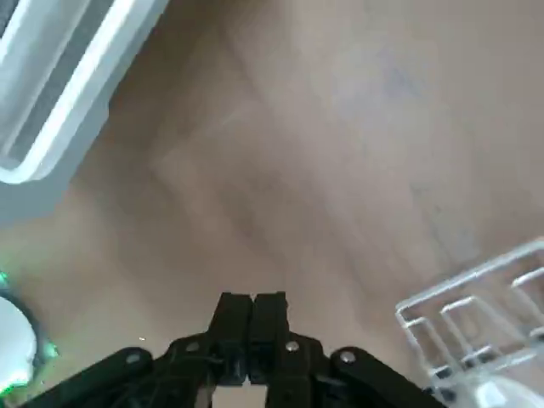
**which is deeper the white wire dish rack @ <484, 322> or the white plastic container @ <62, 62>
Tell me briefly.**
The white wire dish rack lies farther out.

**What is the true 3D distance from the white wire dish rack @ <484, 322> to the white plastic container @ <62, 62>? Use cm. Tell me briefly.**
roughly 49.9 cm

